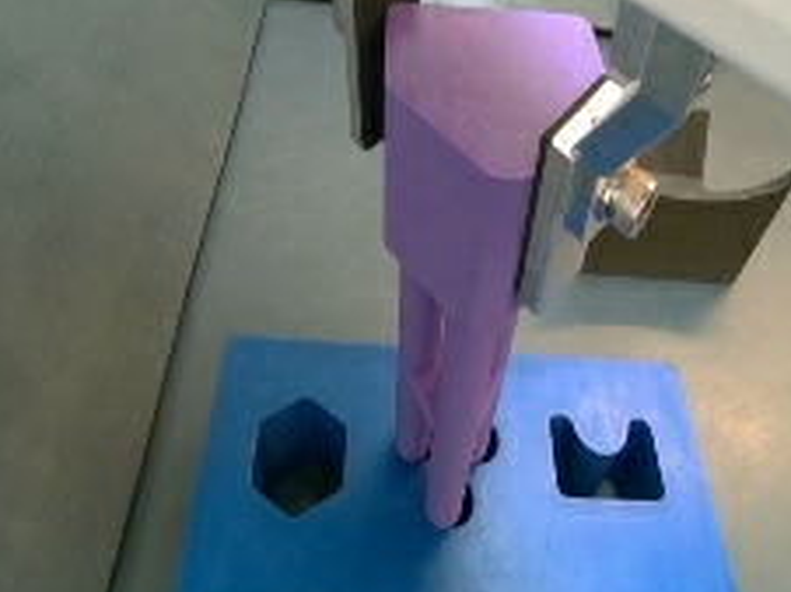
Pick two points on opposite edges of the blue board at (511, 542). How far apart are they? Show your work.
Actual size ≈ 22.6 cm
Endpoints: (187, 542), (722, 542)
Apparent size = 722 − 187 = 535 px
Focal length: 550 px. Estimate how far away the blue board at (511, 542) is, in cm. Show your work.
Depth = focal length × actual size / apparent size = 550 × 22.6 / 535 = 23.2 cm
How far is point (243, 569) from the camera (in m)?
0.21
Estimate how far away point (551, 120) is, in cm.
13.4
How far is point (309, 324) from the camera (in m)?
0.33
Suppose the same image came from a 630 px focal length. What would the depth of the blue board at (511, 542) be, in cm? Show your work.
Depth = focal length × actual size / apparent size = 630 × 22.6 / 535 = 26.6 cm
